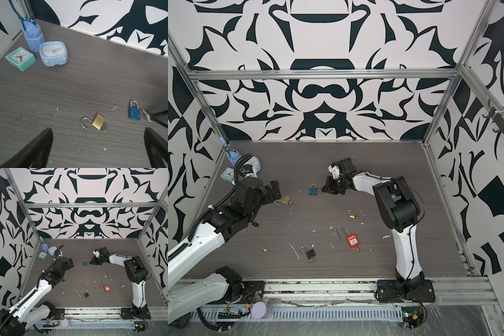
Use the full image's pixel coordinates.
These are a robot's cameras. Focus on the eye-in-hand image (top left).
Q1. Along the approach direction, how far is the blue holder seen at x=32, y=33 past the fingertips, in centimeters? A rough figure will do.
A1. 29 cm

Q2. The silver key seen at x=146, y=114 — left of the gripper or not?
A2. no

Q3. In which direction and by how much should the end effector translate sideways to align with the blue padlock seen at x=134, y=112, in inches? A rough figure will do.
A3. right by 5 in

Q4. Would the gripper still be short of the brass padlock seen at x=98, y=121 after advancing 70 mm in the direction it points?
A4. yes

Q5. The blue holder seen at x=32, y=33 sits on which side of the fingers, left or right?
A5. left

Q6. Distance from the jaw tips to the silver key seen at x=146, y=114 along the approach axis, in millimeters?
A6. 187 mm

